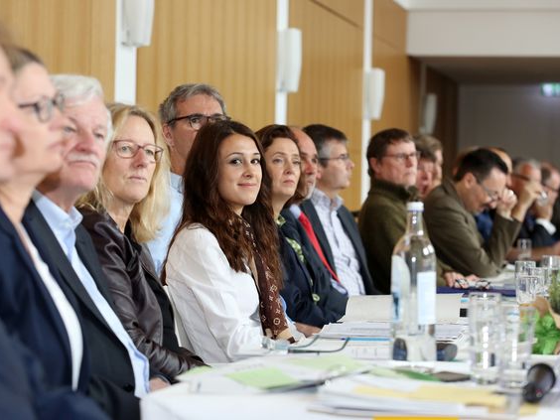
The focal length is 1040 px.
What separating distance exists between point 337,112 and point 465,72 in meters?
5.41

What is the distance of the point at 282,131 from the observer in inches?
172

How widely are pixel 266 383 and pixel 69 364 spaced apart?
40 centimetres

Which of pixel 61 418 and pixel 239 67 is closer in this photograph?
pixel 61 418

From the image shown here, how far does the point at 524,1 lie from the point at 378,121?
7.57ft

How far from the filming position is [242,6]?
7.34 m

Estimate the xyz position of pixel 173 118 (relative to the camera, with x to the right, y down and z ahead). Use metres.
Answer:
(-0.46, -0.39, 4.47)

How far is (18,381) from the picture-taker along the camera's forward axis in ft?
5.59

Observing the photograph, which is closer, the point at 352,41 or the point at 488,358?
the point at 488,358

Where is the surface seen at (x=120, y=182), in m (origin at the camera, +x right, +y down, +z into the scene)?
(-0.46, -0.08, 2.98)

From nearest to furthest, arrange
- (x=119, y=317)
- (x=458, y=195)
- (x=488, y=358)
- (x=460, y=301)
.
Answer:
(x=488, y=358)
(x=119, y=317)
(x=460, y=301)
(x=458, y=195)

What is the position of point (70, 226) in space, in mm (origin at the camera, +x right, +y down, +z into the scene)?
(-479, 39, 2372)

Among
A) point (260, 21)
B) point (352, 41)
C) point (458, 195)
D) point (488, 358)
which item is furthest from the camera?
point (352, 41)

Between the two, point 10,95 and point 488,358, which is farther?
point 488,358

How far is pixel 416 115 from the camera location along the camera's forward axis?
45.3 feet

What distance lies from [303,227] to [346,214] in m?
0.89

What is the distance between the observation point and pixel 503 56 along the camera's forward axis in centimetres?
1247

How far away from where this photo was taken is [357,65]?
10.9 meters

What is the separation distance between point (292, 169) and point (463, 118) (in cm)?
1370

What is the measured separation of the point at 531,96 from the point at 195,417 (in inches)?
646

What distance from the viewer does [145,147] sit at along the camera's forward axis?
308 centimetres

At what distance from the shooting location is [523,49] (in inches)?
485

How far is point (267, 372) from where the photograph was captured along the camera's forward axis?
2.09 m
